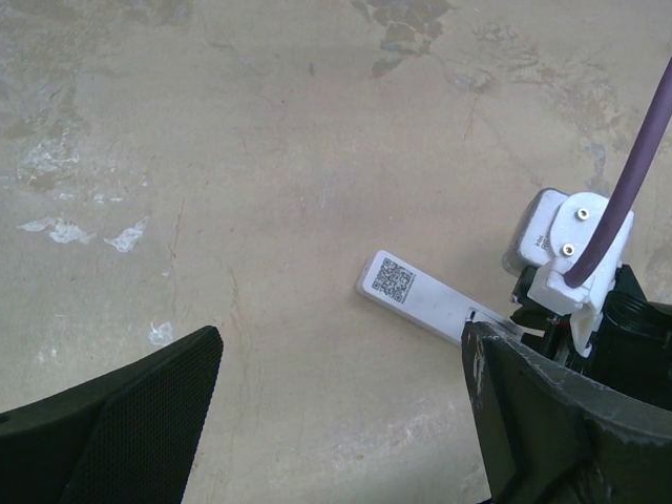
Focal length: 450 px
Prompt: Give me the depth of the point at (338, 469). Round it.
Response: ~13 inches

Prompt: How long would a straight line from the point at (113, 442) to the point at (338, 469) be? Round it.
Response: ~11 inches

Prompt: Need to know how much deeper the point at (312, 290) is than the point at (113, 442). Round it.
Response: ~10 inches

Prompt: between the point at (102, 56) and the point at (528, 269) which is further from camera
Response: The point at (102, 56)

